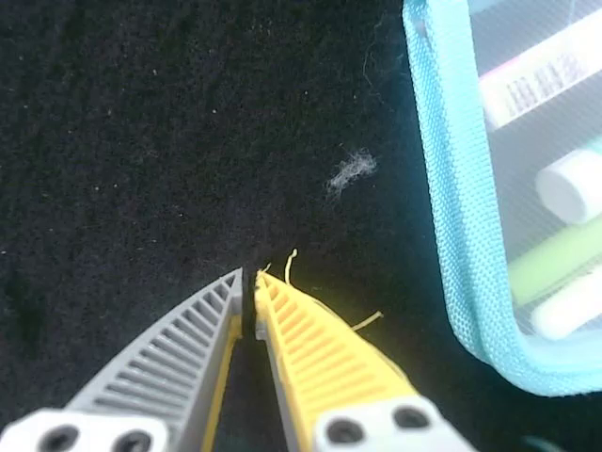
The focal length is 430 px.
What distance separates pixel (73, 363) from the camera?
Pixel (73, 363) lies at roughly 13.2 cm from the camera.
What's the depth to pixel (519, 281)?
The range from the camera to pixel (519, 281) is 13.8 cm.
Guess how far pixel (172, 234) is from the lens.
The camera is separated from pixel (172, 234) by 13.6 cm.
